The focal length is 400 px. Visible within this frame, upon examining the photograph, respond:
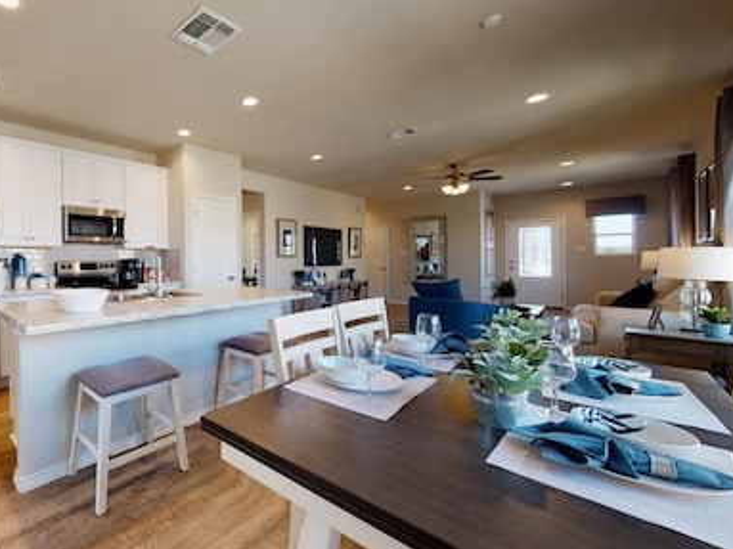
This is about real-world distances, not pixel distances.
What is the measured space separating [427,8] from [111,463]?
286 cm

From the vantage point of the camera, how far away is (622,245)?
8.13 m

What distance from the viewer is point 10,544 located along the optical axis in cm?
157

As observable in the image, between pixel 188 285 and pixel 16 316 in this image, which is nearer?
pixel 16 316

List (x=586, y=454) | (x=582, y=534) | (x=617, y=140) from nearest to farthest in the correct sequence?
1. (x=582, y=534)
2. (x=586, y=454)
3. (x=617, y=140)

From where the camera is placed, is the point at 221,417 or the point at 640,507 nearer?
the point at 640,507

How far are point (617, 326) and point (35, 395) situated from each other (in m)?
4.64

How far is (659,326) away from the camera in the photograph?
133 inches

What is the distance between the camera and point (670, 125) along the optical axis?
4604 millimetres

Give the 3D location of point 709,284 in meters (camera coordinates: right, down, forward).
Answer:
(3.19, 0.06, 4.25)

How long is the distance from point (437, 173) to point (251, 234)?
3.15 metres

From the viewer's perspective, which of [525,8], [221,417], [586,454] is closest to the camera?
[586,454]

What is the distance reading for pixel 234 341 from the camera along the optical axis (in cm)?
266

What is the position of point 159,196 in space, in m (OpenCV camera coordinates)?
(-2.50, -0.95, 4.45)

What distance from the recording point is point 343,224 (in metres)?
7.94

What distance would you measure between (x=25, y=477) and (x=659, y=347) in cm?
390

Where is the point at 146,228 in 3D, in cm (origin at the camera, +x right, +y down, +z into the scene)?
(-258, -55, 433)

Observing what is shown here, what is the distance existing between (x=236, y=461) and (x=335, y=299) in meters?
6.27

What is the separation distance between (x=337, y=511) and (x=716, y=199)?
4378 mm

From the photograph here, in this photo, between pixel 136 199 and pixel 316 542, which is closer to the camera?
pixel 316 542

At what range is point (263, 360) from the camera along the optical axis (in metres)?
2.60

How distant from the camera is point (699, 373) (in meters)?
1.62

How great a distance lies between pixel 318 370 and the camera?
1.42m
